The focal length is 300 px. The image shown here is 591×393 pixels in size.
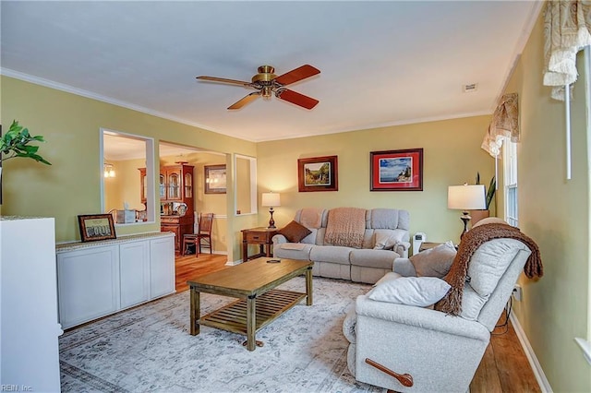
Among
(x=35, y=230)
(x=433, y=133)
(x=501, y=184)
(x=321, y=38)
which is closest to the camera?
(x=35, y=230)

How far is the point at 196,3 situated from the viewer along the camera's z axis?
1.89 meters

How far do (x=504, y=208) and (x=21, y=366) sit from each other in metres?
4.56

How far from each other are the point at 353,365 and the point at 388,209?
3.20 metres

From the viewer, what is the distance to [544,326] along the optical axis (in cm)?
201

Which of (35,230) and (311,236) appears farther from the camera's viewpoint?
(311,236)

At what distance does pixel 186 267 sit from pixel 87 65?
12.5 feet

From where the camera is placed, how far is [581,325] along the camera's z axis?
1.46m

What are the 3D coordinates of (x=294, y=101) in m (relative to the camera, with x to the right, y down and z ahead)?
(-0.01, -0.93, 2.95)

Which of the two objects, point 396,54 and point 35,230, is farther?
point 396,54

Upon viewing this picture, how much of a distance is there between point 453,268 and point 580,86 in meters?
1.16

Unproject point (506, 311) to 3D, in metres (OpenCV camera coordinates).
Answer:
(2.19, 1.19, 3.16)

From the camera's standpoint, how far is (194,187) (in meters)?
7.25

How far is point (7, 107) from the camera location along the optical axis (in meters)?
2.81

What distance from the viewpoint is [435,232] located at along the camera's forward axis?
15.8 feet

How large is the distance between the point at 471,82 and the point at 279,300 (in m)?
3.19

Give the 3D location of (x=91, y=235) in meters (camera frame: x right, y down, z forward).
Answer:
(-2.26, 0.44, 3.38)

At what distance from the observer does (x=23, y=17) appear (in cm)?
203

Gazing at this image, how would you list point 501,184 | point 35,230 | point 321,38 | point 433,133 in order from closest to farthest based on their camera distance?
point 35,230, point 321,38, point 501,184, point 433,133

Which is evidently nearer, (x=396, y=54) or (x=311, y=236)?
(x=396, y=54)

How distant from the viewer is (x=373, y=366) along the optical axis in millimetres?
1908

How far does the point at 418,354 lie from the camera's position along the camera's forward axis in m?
1.81

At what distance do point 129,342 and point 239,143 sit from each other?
3.98 meters
